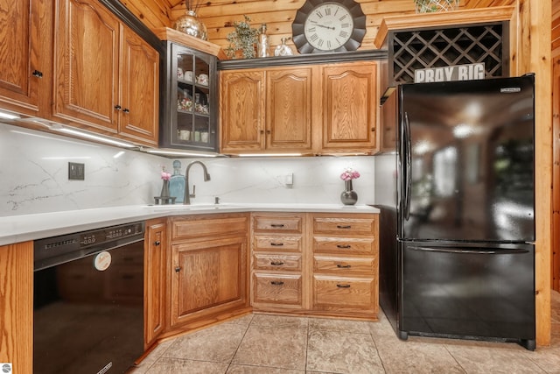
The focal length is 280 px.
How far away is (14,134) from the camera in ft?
4.91

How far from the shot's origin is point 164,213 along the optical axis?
181cm

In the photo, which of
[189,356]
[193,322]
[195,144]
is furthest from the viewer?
[195,144]

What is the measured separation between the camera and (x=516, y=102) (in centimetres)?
174

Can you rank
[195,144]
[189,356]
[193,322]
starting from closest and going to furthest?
1. [189,356]
2. [193,322]
3. [195,144]

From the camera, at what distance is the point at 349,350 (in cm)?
176

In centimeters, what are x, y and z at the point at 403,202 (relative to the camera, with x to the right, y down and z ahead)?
(83, 11, 185)

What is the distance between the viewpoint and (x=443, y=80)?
6.34 feet

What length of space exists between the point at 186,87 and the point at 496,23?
8.21 ft

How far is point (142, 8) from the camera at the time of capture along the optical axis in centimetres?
259

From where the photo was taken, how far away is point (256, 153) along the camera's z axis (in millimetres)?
2568

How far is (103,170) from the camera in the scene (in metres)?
2.07

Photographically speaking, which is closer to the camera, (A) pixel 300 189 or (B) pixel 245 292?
(B) pixel 245 292

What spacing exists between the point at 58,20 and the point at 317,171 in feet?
7.07

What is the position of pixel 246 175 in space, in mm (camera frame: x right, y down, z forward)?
(-350, -118, 2867)

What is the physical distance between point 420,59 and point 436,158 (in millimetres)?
918

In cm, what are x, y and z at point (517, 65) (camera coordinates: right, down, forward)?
(171, -88, 199)

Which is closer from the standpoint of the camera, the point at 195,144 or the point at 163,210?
the point at 163,210

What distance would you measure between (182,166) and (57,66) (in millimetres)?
1579

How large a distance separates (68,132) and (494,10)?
308cm

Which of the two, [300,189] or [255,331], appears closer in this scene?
[255,331]

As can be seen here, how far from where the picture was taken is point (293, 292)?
2207 mm

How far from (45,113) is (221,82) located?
1490mm
